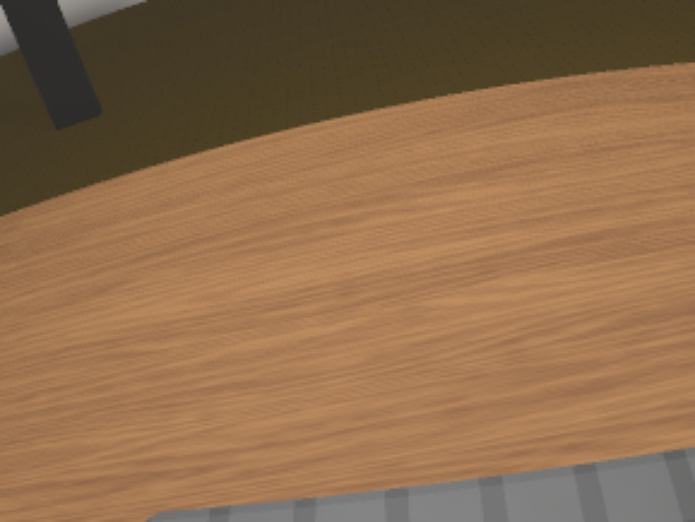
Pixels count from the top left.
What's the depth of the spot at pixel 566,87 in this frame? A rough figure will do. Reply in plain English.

It's roughly 525 mm from the lens.

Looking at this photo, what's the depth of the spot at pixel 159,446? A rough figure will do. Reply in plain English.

316 mm from the camera.

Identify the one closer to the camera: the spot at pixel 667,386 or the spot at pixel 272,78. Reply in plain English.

The spot at pixel 667,386 is closer to the camera.

